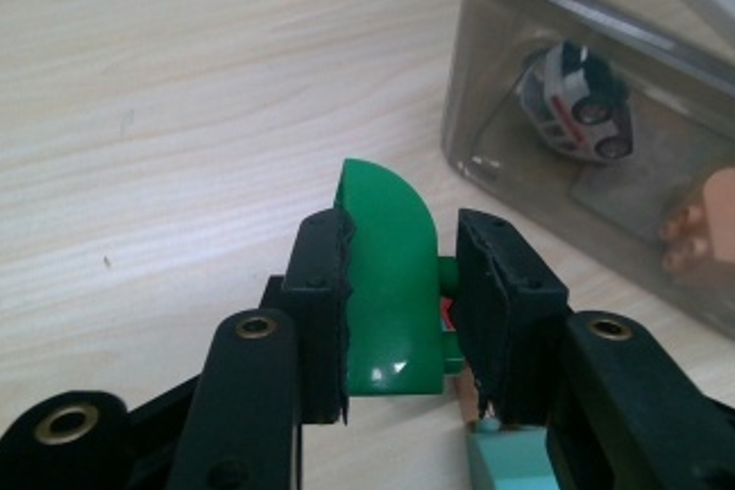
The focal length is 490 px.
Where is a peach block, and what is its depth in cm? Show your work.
Pixel: (727, 221)
Edges: (698, 194), (718, 285)
Size in pixels = sqrt((718 - 698)**2 + (285 - 194)**2) = 93 px
Real size ~ 4.1 cm
Depth = focal length * real size / size in pixels = 490 * 4.1 / 93 = 21.6 cm
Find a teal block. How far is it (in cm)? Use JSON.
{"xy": [509, 466], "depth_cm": 17.4}
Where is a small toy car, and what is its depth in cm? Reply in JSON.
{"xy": [577, 100], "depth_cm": 22.9}
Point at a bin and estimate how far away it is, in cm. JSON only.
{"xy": [482, 125], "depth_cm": 22.1}
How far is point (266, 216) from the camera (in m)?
0.244
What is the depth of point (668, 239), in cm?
23.2
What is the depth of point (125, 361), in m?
0.212
